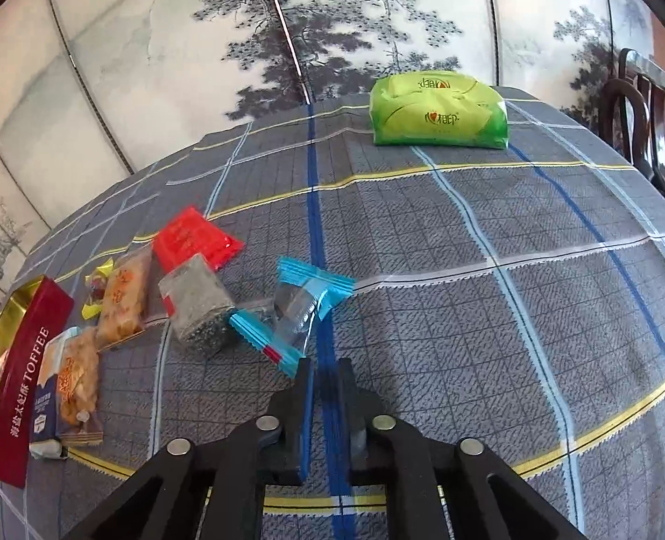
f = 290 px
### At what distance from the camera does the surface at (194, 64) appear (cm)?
The depth of the surface at (194, 64) is 44.3cm.

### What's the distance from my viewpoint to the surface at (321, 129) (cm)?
The surface at (321, 129) is at a depth of 33.0cm.

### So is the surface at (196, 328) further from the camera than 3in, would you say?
yes

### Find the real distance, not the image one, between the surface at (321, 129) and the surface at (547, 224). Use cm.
The surface at (547, 224) lies at a distance from the surface at (321, 129) of about 27.6cm.

